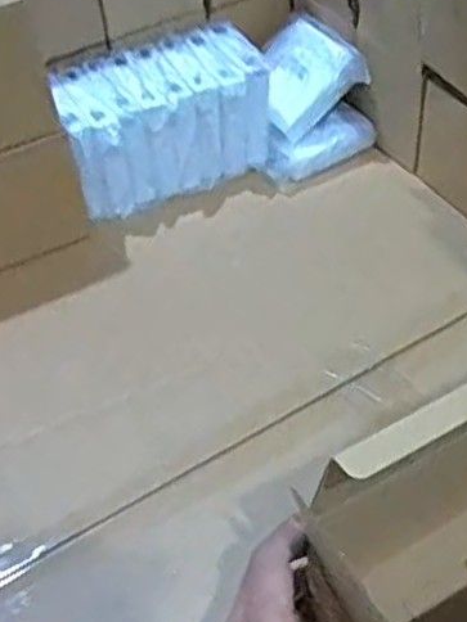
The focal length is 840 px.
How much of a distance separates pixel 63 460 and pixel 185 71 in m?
0.340

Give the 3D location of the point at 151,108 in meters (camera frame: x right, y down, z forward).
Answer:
(-0.063, -0.156, 0.683)

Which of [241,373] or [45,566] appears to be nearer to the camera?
[45,566]

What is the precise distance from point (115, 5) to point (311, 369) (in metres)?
0.350

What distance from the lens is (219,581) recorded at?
484mm

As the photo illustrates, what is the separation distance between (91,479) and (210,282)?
19.9cm

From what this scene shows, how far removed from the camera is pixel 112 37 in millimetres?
737

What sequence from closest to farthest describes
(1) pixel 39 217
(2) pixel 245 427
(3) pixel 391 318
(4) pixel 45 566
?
(4) pixel 45 566 → (2) pixel 245 427 → (3) pixel 391 318 → (1) pixel 39 217

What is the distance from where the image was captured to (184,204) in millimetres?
739

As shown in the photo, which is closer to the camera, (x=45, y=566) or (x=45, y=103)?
(x=45, y=566)

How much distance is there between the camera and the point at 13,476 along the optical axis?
21.61 inches

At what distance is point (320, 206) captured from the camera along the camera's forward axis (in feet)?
2.376

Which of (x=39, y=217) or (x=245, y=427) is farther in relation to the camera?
(x=39, y=217)

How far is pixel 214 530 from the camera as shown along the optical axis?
0.509 metres

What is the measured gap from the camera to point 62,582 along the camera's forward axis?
0.490m

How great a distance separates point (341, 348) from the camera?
60.5cm

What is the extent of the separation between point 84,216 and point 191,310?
0.126 m

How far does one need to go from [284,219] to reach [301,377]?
18.2cm

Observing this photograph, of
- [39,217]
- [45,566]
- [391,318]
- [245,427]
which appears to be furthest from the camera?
[39,217]

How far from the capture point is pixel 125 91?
0.695 m

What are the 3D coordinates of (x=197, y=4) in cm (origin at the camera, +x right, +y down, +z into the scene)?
(-2.9, -26.3, 76.1)

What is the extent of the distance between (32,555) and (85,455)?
77mm

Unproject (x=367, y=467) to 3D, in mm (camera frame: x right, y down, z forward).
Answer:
(53, 61, 323)
